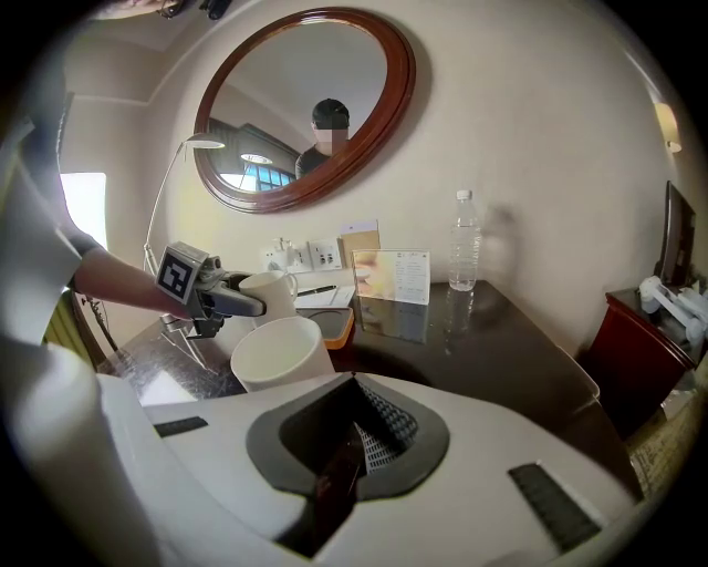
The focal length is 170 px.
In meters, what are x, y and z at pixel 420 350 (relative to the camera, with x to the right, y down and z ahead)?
(0.092, 0.092, 0.219)

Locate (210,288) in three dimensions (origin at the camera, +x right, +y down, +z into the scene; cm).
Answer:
(-21.3, 0.4, 20.0)

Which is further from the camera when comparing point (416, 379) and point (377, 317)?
point (377, 317)

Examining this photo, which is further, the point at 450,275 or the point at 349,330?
the point at 450,275

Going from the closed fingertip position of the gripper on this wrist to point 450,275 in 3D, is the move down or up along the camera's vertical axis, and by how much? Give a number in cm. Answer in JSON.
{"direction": "up", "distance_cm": 7.8}

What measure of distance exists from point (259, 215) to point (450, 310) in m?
0.577

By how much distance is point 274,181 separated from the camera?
0.395 metres

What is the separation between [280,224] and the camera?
0.454 metres

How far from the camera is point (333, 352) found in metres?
0.241

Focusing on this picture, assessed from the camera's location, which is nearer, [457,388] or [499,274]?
[457,388]

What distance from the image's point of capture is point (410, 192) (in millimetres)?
358

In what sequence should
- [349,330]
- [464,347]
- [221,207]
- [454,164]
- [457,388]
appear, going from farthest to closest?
1. [221,207]
2. [454,164]
3. [349,330]
4. [464,347]
5. [457,388]

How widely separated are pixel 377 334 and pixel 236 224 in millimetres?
581

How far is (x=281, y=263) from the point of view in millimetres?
432

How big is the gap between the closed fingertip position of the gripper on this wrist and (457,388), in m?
0.144

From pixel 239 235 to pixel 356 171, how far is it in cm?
44.2

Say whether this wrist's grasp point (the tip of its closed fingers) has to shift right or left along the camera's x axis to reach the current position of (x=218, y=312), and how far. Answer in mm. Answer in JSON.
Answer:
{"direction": "left", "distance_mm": 199}

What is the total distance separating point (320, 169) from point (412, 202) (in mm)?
238

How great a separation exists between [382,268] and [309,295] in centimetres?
21.2

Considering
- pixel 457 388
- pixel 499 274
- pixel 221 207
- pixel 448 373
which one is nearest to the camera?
pixel 457 388

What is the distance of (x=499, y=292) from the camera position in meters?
0.312

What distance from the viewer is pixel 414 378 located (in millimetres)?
180

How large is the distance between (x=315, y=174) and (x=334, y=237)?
16.9 centimetres

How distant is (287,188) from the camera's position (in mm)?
391

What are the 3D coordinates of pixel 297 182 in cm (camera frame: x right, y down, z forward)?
(-15.4, -27.0, 38.1)

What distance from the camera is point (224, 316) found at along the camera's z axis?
0.244 metres

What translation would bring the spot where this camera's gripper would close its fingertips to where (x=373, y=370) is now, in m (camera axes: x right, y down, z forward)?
(0.029, 0.056, 0.094)
